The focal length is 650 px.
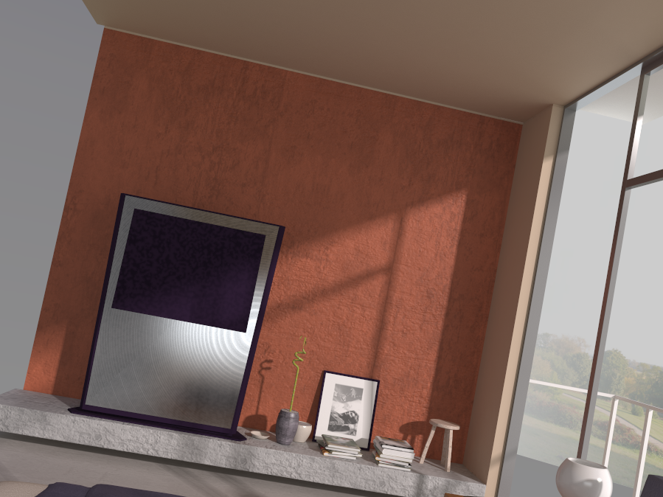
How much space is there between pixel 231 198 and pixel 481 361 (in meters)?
2.42

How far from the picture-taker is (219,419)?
464 centimetres

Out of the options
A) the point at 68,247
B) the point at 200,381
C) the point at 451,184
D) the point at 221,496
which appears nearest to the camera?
the point at 221,496

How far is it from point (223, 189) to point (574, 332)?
18017mm

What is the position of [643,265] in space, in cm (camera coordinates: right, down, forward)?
(961, 51, 1997)

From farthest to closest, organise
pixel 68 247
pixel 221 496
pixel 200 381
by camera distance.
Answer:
pixel 68 247 > pixel 200 381 > pixel 221 496

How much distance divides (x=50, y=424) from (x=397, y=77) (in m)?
3.53

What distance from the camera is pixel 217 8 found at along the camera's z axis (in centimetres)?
445

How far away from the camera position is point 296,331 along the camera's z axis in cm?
522

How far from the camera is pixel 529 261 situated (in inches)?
191

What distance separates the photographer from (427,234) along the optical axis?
17.7 ft

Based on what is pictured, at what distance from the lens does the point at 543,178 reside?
491 cm

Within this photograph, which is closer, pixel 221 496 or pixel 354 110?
pixel 221 496

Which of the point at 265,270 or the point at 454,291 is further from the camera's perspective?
the point at 454,291

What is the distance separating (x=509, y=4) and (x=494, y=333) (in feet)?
8.47

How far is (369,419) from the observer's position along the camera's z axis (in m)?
5.17

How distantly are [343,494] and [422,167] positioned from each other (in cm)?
265

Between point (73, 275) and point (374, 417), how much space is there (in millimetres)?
2593

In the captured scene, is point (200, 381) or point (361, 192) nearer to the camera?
point (200, 381)

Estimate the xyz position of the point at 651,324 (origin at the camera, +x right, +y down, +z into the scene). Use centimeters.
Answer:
(967, 231, 1956)

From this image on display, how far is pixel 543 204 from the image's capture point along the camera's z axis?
4896mm

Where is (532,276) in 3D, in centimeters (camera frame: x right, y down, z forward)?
(150, 21, 485)

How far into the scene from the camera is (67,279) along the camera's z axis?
16.6ft
